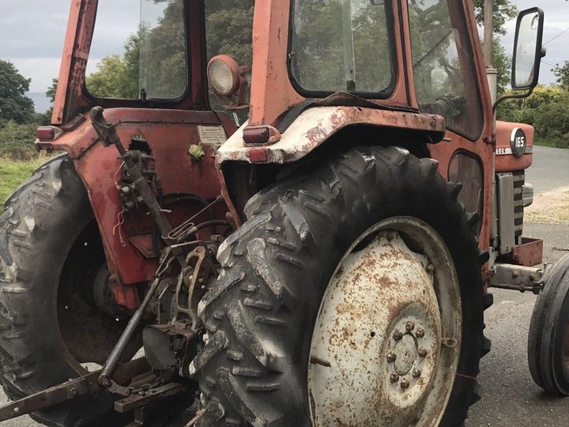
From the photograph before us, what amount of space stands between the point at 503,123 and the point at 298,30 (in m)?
2.05

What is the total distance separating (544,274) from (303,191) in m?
2.34

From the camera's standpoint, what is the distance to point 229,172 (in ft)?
9.34

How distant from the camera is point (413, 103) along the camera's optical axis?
328 centimetres

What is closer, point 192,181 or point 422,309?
point 422,309

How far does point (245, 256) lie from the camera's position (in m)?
2.36

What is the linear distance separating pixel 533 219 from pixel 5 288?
10.3 meters

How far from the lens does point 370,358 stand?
2.70 metres

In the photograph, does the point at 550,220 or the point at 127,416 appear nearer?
the point at 127,416

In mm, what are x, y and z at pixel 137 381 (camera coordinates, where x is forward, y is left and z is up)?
(3249, 670, -766)

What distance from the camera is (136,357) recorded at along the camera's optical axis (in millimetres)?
3648

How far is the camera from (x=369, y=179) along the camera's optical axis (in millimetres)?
2596

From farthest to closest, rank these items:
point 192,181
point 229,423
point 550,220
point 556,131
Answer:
1. point 556,131
2. point 550,220
3. point 192,181
4. point 229,423

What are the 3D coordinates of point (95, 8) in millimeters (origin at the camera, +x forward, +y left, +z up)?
(3549, 938, 1019)

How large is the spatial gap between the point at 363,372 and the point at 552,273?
194 cm

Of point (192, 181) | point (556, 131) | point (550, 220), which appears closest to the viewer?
point (192, 181)

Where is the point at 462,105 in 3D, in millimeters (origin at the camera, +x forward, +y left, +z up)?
(3823, -932, 563)

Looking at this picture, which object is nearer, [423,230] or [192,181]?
[423,230]

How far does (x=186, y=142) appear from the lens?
11.9ft

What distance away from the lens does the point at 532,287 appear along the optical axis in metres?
4.27

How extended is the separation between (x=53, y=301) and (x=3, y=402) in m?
1.39

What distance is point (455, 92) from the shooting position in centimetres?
377

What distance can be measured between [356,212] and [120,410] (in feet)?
4.33
